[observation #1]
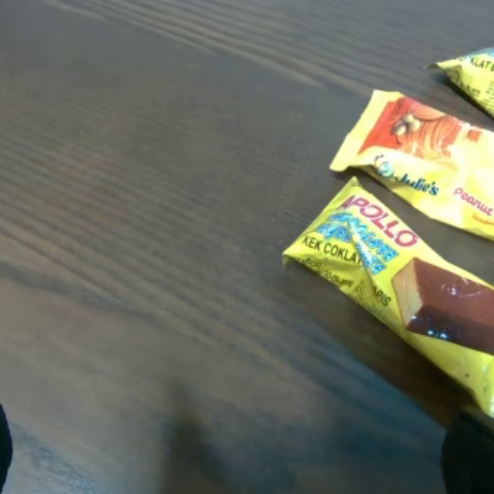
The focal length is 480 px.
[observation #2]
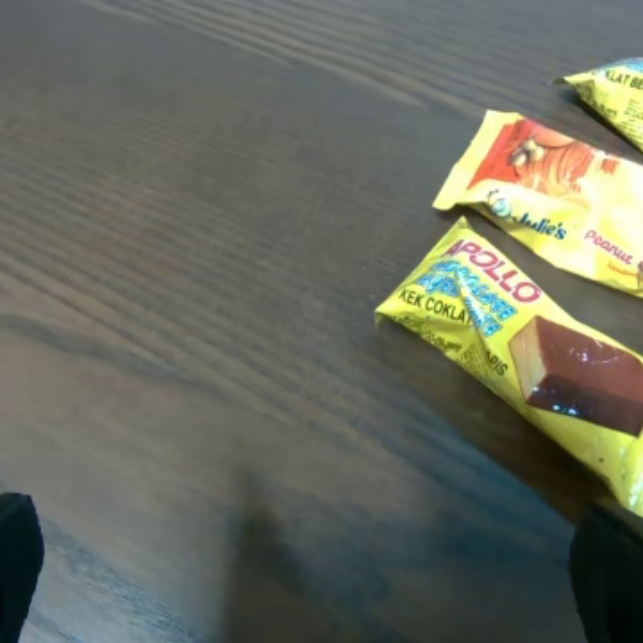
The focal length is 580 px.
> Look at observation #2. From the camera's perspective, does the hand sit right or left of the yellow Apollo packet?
left
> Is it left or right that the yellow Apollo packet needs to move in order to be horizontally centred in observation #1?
left
